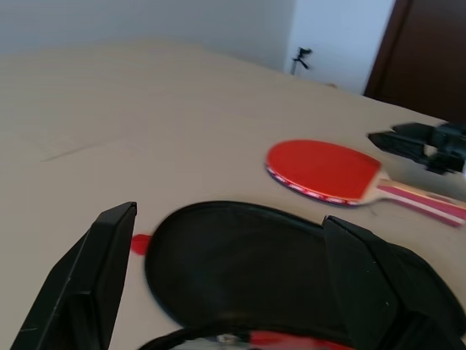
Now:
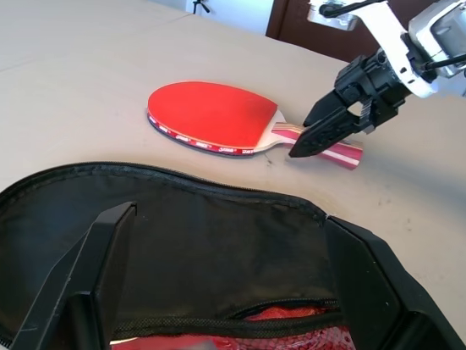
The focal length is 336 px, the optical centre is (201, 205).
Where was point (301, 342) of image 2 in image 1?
out of view
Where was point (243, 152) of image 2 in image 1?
[350, 203]
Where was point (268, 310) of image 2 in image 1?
hidden
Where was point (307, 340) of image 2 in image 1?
out of view
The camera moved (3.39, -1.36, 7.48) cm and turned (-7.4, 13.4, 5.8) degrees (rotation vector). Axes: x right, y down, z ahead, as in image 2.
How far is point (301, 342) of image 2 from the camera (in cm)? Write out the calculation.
Match in image 1: out of view, so can't triangulate
Estimated depth ≈ 20.1 cm
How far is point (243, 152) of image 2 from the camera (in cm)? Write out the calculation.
Match in image 1: (350, 203)
Lens distortion: small
With the camera's turn undone = (350, 203) rotated by (7.4, -13.4, -5.8) degrees = (262, 150)
Shift in x = 262 − 243 = 19 px
Pixels from centre = 262 − 201 = 61 px
Depth = (focal length × move right − pixels from centre × move ahead) ÷ shift = (336 × 3.39 − 61 × 7.48) ÷ 19 = (1139.04 − 456.28) ÷ 19 = 682.76 ÷ 19 = 35.9 cm
